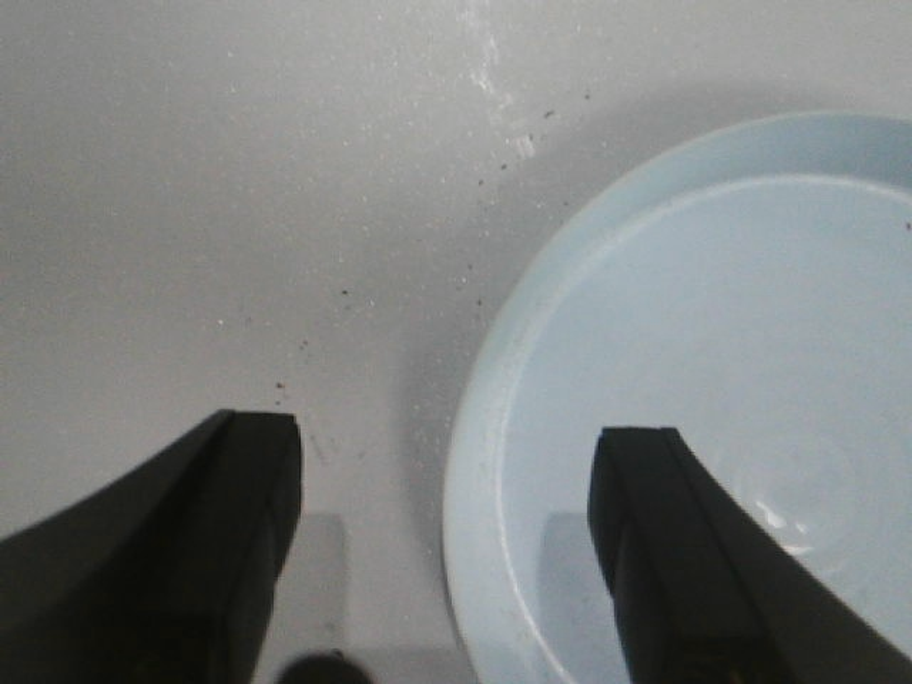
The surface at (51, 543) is 10.4 cm above the table.
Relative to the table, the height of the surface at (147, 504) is 9.6 cm.
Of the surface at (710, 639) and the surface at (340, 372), the surface at (710, 639) is higher.
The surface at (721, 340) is 0.0 cm above the table.
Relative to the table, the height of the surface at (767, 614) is 10.8 cm.
